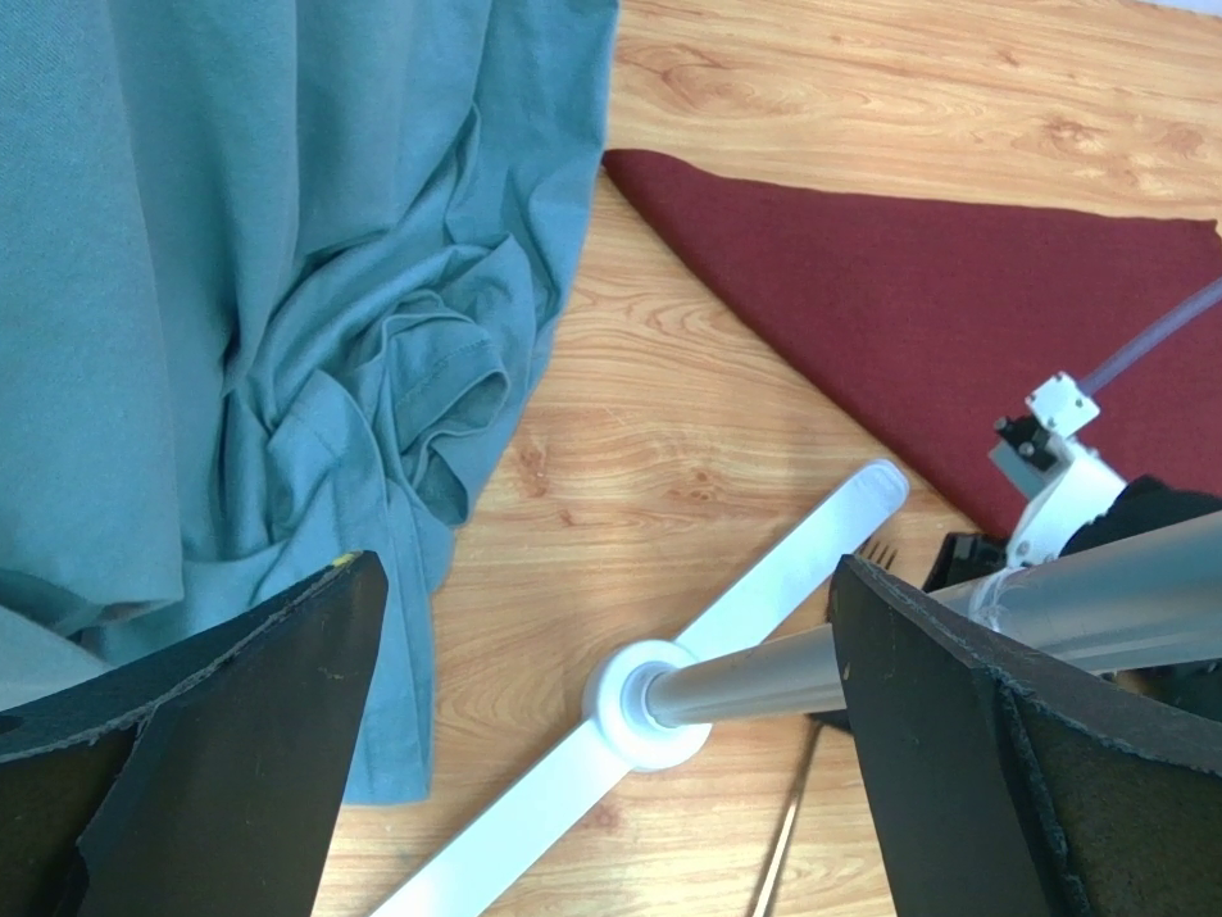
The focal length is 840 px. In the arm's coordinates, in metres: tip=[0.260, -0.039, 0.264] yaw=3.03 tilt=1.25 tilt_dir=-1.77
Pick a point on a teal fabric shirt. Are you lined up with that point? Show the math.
Teal fabric shirt: at (185, 228)
Going straight down, the gripper lands at: (473, 705)
Error right in the image ≈ -0.115 m
Error up in the image ≈ 0.132 m
Image right, in the arm's axes = (cos(yaw), sin(yaw)) = (cos(3.03), sin(3.03)) = (-0.994, 0.111)
Image up, in the arm's axes = (-sin(yaw), cos(yaw)) = (-0.111, -0.994)
Move = error right × image right + error up × image up = -0.115 × (-0.994, 0.111) + 0.132 × (-0.111, -0.994) = (0.100, -0.144) m
Goal = tip + move = (0.260, -0.039) + (0.100, -0.144) = (0.360, -0.183) m
Length of the move = √(0.100² + (-0.144)²) = 0.175 m
Lined up (within 0.02 m)? 0.175 ≥ 0.02, so no
